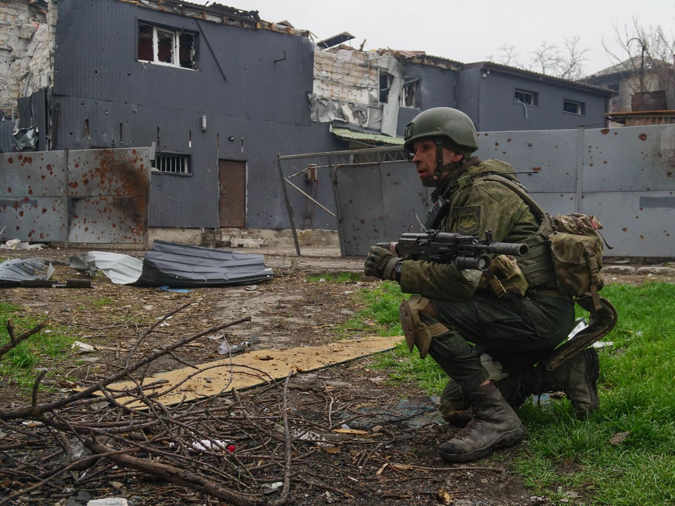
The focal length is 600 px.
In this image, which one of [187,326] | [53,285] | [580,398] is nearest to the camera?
[580,398]

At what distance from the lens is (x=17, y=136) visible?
631 inches

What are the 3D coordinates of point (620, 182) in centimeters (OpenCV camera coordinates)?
(448, -112, 953)

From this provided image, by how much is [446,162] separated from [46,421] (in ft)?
7.08

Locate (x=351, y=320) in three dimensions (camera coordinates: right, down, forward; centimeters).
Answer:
(15, 71, 631)

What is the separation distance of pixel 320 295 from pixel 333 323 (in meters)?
1.65

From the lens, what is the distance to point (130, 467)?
2.09 m

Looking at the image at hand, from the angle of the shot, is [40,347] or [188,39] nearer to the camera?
[40,347]

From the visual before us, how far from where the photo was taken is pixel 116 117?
16.4 metres

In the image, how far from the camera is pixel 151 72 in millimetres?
16866

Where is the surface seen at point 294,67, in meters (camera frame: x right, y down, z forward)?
(-1.39, -6.00, 19.39)

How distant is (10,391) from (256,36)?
16.9m

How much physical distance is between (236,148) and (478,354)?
16.5 meters

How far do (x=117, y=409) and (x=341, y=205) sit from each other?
792 centimetres

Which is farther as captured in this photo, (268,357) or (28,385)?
(268,357)

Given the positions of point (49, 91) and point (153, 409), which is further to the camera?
point (49, 91)

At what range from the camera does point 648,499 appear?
85.5 inches

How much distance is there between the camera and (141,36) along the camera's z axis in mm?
17190

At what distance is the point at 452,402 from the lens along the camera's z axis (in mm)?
3085

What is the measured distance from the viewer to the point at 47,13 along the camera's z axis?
15.2 metres

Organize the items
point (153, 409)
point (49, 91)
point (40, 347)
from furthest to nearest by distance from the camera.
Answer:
point (49, 91) → point (40, 347) → point (153, 409)

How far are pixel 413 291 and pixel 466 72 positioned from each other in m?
22.2

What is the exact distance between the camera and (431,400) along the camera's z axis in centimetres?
357
